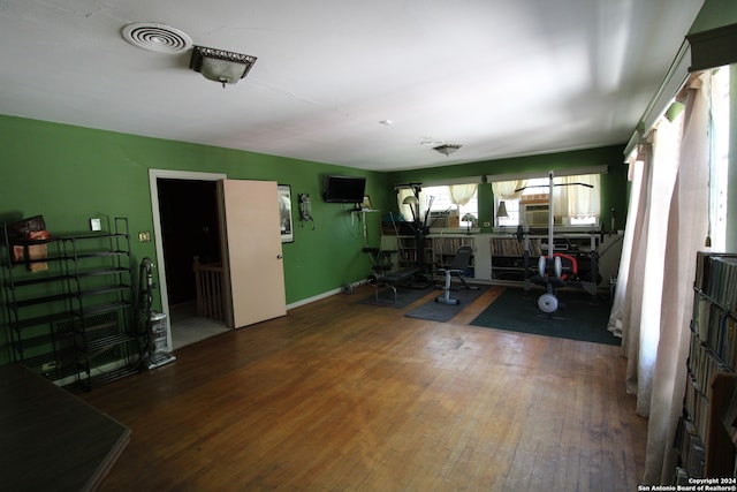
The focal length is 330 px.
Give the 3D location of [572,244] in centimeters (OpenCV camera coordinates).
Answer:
(362, -2, 594)

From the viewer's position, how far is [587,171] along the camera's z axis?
5973 millimetres

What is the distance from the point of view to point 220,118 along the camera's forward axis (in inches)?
128

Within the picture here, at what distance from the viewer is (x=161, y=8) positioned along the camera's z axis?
155 centimetres

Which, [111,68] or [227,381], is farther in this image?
[227,381]

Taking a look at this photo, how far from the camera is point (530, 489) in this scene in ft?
5.93

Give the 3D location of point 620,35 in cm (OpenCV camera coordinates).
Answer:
(148, -124, 196)

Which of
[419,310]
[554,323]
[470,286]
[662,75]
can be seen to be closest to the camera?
[662,75]

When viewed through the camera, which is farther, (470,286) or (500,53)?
(470,286)

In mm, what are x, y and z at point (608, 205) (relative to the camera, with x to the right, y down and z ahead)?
(4268, -716, 5953)

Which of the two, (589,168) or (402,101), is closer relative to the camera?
(402,101)

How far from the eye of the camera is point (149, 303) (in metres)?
3.58

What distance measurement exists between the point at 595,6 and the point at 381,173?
653cm

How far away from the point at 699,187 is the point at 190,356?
179 inches

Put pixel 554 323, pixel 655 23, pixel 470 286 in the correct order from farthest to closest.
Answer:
1. pixel 470 286
2. pixel 554 323
3. pixel 655 23

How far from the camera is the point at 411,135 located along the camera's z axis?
171 inches

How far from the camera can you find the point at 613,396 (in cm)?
266

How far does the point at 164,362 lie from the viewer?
3629 millimetres

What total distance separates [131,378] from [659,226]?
4.90 metres

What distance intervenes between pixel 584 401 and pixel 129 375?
4192 millimetres

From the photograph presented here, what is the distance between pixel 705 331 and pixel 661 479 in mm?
896

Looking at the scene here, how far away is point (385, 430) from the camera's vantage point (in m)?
2.37

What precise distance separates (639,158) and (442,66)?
7.70 feet
